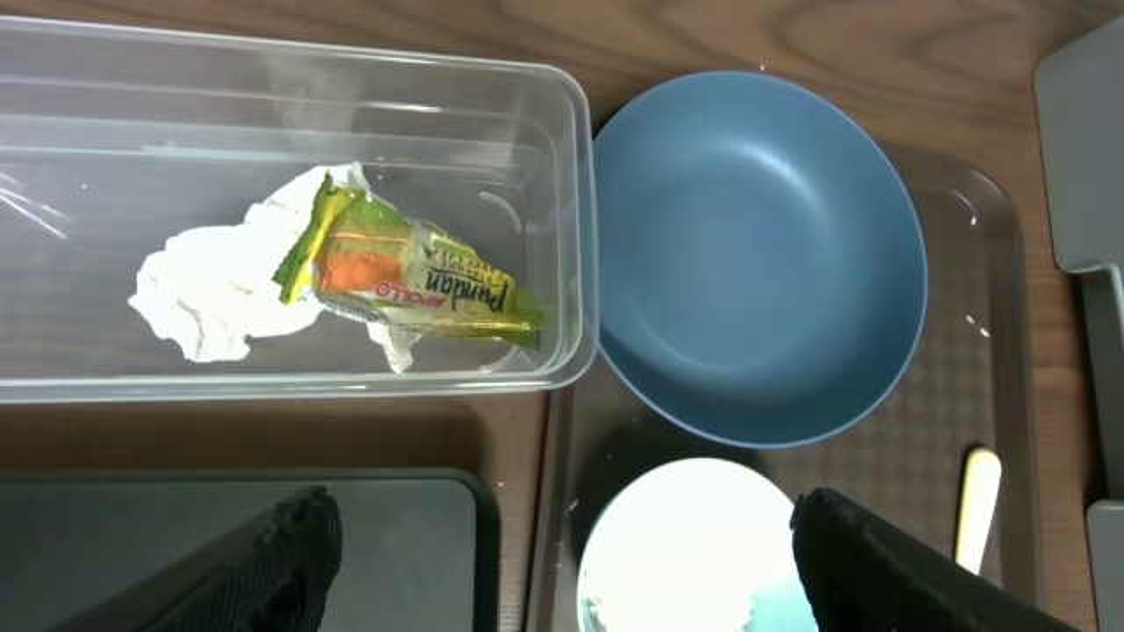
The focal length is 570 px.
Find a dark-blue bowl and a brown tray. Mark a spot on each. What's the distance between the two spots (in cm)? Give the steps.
Dark-blue bowl: at (763, 244), depth ≈ 35.1 cm
Brown tray: at (958, 404), depth ≈ 35.6 cm
Gap across the image ≈ 16.0 cm
Depth gap = 35.6 − 35.1 = 0.5 cm
Distance = √(gap across the image² + depth gap²) = √(16.0² + 0.5²) = 16.0 cm
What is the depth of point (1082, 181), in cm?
37.6
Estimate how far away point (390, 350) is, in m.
0.26
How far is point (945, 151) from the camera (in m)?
0.39
